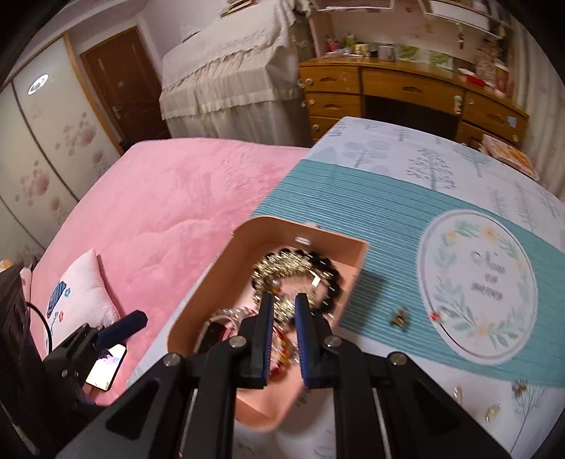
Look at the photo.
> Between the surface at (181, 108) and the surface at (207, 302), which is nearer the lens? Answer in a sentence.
The surface at (207, 302) is nearer.
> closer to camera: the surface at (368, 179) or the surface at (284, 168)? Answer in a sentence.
The nearer one is the surface at (368, 179).
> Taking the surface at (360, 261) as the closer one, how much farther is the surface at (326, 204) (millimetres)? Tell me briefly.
114 mm farther.
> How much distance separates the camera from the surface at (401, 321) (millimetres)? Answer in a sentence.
I'd estimate 167 mm.
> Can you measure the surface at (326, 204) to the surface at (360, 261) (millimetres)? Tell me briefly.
approx 133 mm
